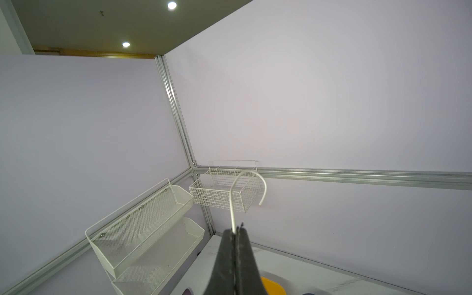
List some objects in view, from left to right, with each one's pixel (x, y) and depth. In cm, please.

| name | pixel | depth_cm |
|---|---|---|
| white wire basket | [121, 243] | 59.0 |
| white wire basket | [148, 275] | 66.0 |

